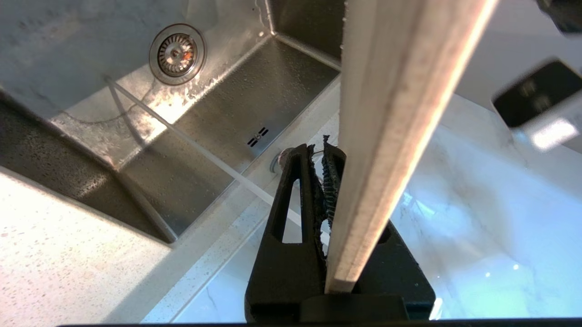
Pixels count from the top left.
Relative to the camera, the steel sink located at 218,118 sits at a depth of 61.7 cm.
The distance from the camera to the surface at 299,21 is 62.9 cm.
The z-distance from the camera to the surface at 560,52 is 51.9 cm.
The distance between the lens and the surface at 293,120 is 60.4 cm.
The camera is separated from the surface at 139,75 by 51.0 cm.
